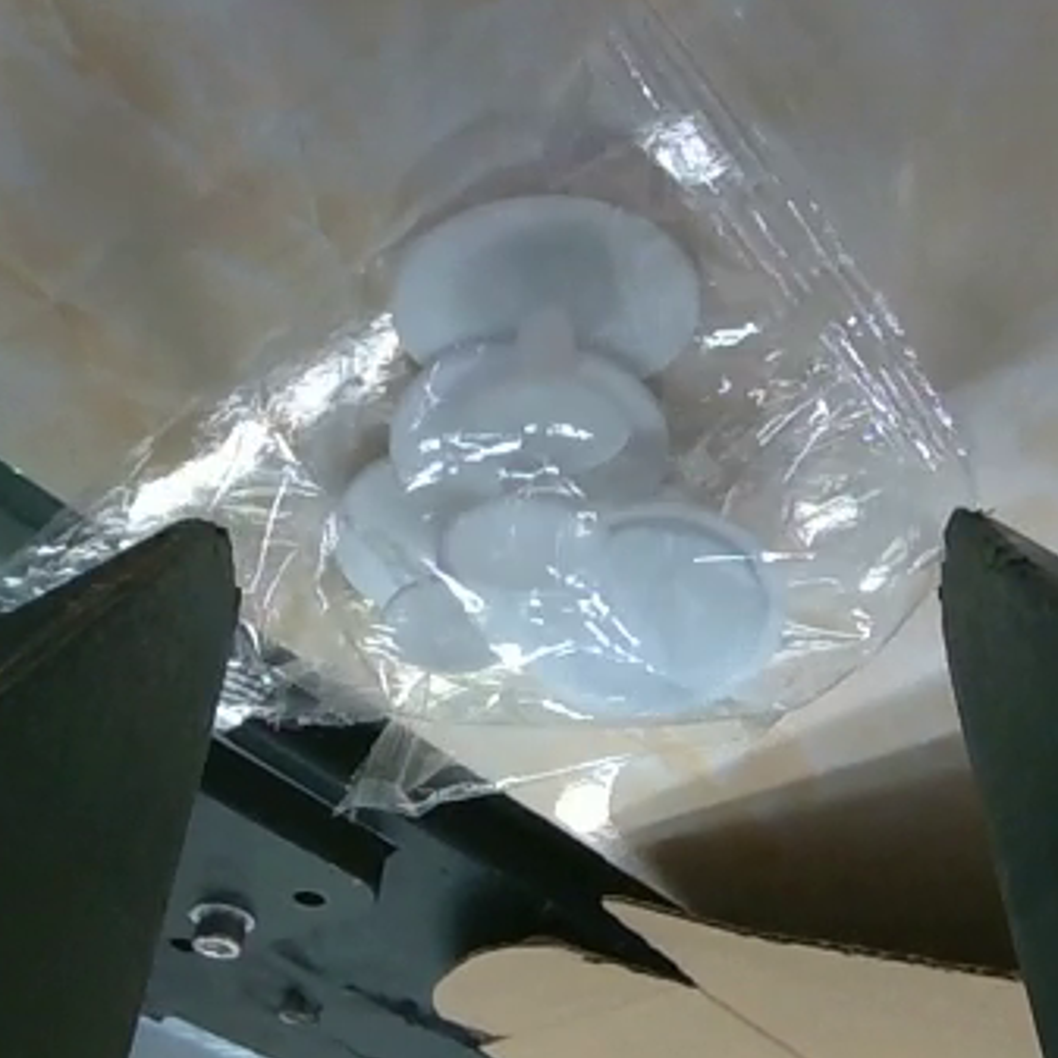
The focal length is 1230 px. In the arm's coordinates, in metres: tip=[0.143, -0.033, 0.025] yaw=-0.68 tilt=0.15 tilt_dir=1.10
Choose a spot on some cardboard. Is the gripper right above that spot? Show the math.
Cardboard: pixel (830, 1043)
Going straight down, the gripper lands at: (580, 521)
Error right in the picture ≈ 0.054 m
Error up in the picture ≈ -0.181 m
Picture right, in the arm's axes = (cos(yaw), sin(yaw)) = (cos(-0.68), sin(-0.68)) = (0.778, -0.629)
Picture up, in the arm's axes = (-sin(yaw), cos(yaw)) = (0.629, 0.778)
Move = error right * picture right + error up * picture up = 0.054 * (0.778, -0.629) + (-0.181) * (0.629, 0.778) = (-0.072, -0.175) m
Goal = tip + move = (0.143, -0.033) + (-0.072, -0.175) = (0.071, -0.208) m
Distance to move = sqrt((-0.072)^2 + (-0.175)^2) = 0.189 m
Lined up (within 0.02 m)? 0.189 >= 0.02, so no
